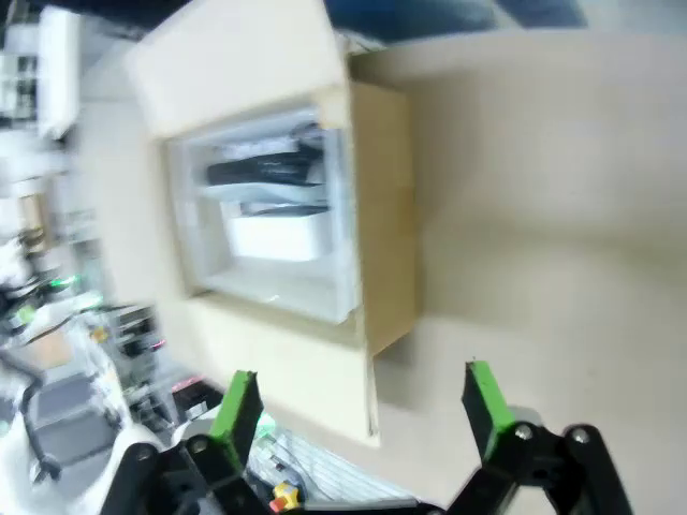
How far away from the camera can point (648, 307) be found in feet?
0.846

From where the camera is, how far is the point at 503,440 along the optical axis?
0.317 ft

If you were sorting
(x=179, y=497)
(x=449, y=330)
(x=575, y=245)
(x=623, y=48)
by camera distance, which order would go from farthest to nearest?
(x=449, y=330) > (x=575, y=245) > (x=623, y=48) > (x=179, y=497)

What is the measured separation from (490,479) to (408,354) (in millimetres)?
396

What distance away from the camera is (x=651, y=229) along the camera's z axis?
244mm

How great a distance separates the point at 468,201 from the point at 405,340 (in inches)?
7.54

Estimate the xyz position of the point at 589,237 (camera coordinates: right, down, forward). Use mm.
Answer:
(215, -27, 286)

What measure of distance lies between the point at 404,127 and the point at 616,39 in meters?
0.216

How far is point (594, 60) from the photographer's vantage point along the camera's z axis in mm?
236

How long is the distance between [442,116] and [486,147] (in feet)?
0.179

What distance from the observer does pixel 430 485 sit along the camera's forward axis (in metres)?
0.495

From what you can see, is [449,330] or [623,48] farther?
[449,330]

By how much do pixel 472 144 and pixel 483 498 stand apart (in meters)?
0.327

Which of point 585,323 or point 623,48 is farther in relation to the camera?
point 585,323

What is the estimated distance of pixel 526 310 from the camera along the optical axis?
1.136 ft

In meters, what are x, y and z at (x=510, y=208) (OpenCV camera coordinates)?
(0.159, -0.056, 0.333)

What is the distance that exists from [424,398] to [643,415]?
26.9 centimetres

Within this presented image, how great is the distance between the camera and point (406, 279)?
391mm

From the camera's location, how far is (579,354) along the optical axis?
12.43 inches

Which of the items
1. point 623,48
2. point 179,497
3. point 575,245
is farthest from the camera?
point 575,245

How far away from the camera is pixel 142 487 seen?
78mm

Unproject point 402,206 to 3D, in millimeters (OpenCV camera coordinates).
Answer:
(61, -60, 365)

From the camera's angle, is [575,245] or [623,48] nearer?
[623,48]
